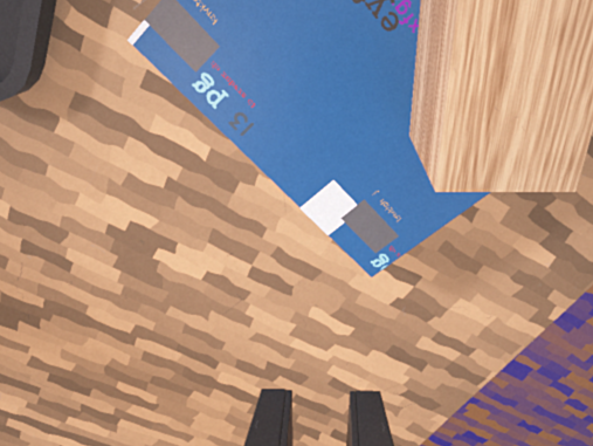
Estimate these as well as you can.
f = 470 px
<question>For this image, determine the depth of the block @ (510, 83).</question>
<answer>13.9cm</answer>
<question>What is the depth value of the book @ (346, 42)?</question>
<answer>19.6cm</answer>
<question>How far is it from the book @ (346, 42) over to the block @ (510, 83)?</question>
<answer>7.9cm</answer>
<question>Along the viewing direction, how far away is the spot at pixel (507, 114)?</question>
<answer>14.3cm</answer>
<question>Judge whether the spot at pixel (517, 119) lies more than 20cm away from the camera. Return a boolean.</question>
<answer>false</answer>
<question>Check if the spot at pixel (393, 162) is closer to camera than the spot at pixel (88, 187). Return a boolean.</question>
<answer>true</answer>
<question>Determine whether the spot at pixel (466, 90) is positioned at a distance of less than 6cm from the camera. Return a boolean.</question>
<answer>false</answer>
